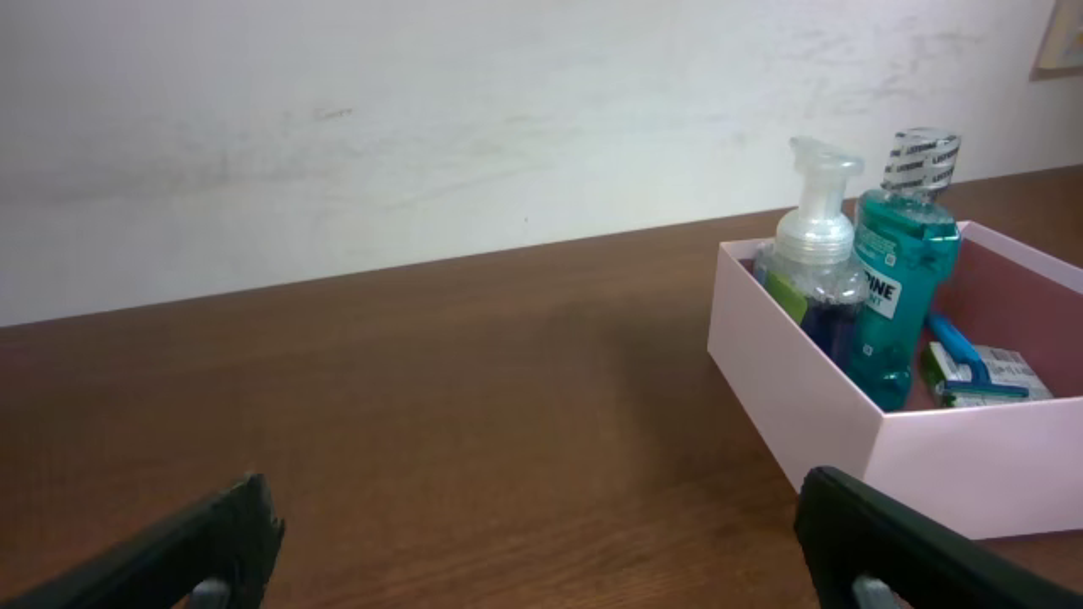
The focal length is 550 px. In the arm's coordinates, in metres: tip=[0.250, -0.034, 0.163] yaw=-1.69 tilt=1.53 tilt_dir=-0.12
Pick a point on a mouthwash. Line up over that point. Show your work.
Mouthwash: at (907, 230)
Spot straight below the gripper: below the picture
Gap right in the picture ≈ 0.205 m
Gap up in the picture ≈ 0.224 m
Picture right, in the arm's axes = (cos(yaw), sin(yaw)) = (cos(-1.69), sin(-1.69)) = (-0.119, -0.993)
Picture up, in the arm's axes = (-sin(yaw), cos(yaw)) = (0.993, -0.119)
Move = gap right · picture right + gap up · picture up = 0.205 · (-0.119, -0.993) + 0.224 · (0.993, -0.119) = (0.198, -0.230) m
Goal = tip + move = (0.250, -0.034) + (0.198, -0.230) = (0.448, -0.264) m
Distance to move = √(0.198² + (-0.230)²) = 0.303 m
Lined up already (within 0.02 m)? 0.303 ≥ 0.02, so no
